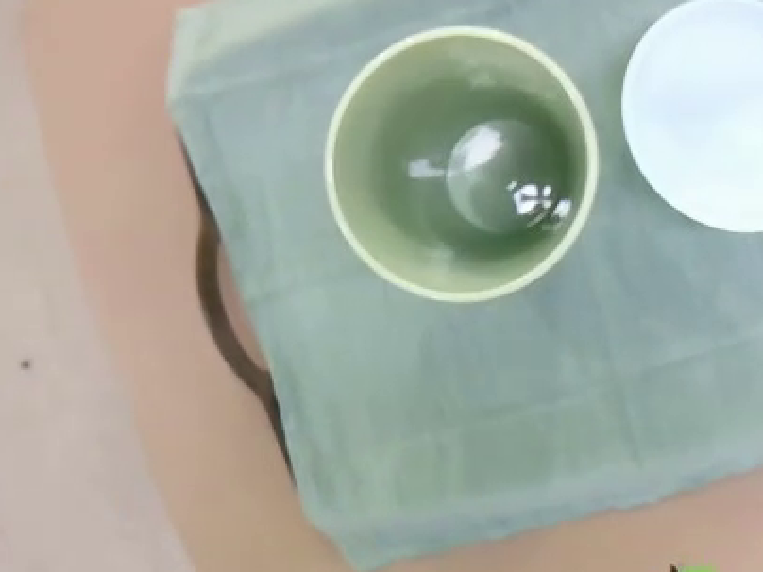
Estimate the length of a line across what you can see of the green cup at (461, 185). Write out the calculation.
Real size ≈ 8.9 cm
Endpoints: (461, 27), (461, 301)
Size in pixels = 301 − 27 = 274 px
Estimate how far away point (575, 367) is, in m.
0.38
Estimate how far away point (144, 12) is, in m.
0.38
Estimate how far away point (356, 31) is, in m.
0.34
